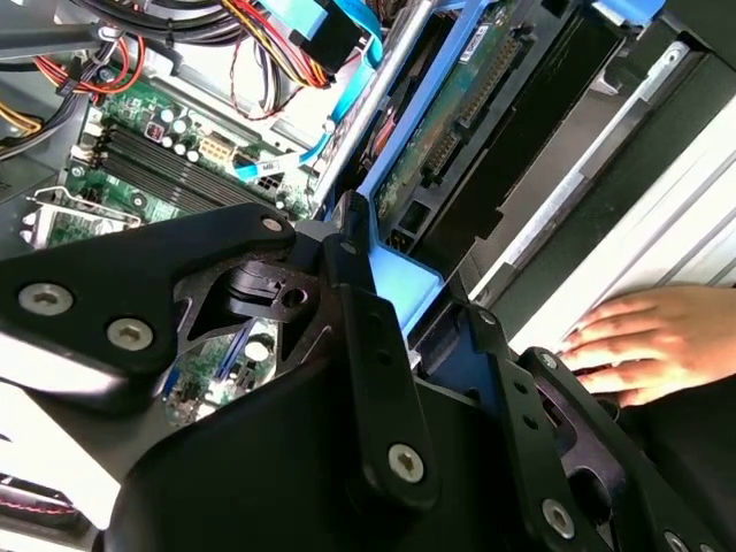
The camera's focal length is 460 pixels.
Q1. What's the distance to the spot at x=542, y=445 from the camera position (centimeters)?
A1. 8.1

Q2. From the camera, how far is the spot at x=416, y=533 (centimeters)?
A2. 6.3

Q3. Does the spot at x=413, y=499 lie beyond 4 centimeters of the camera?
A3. yes

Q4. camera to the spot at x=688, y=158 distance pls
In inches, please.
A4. 13.5

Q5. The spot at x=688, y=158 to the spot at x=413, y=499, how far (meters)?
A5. 0.388

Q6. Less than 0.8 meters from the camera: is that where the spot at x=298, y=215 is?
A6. yes

